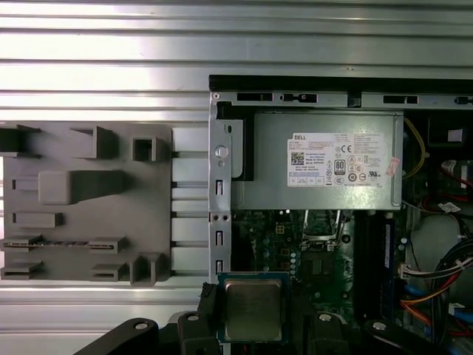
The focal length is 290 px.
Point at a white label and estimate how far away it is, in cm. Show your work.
Position in the image: (322, 159)
Edge pixels: (287, 160), (383, 160)
Size in pixels = 383 - 287 = 96 px
Actual size ~ 7.7 cm
Distance from the camera = focal length * actual size / size in pixels = 290 * 7.7 / 96 = 23.3 cm
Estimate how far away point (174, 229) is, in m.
0.391
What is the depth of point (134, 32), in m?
0.381
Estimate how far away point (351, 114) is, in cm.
23.1
